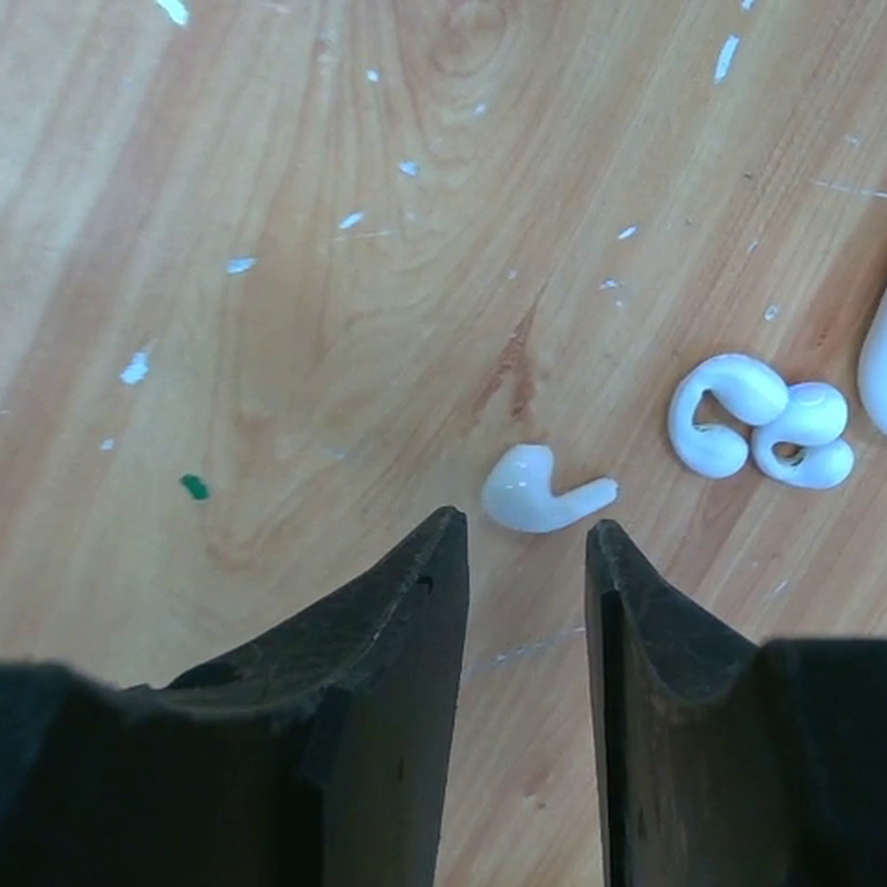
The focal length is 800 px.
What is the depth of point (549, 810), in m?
0.213
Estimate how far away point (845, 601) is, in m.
0.219
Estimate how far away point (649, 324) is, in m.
0.170
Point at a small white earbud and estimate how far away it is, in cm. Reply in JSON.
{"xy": [745, 387], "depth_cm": 17.0}
